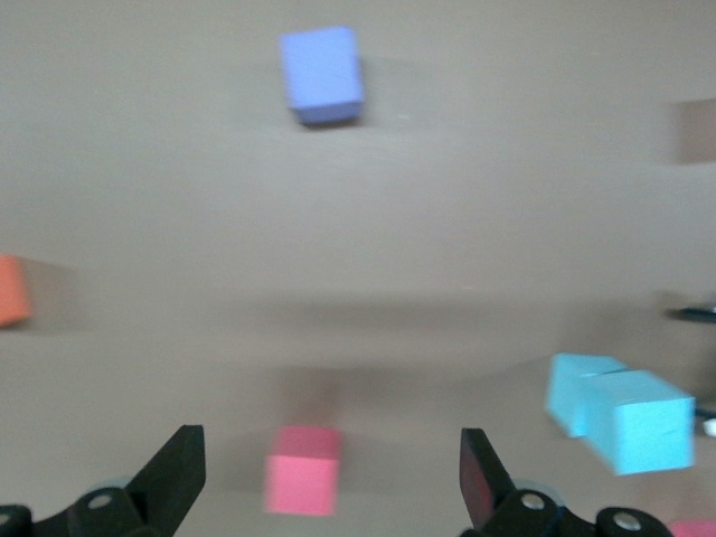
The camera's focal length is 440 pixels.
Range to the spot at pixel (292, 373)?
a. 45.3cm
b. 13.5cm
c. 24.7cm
a. 45.3cm
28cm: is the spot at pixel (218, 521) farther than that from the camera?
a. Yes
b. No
a. Yes
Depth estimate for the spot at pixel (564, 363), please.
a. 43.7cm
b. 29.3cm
a. 43.7cm
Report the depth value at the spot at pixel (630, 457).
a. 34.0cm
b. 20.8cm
a. 34.0cm
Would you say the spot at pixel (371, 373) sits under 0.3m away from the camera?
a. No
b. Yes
a. No
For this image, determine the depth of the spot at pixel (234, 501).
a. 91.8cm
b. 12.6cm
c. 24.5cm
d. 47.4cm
d. 47.4cm
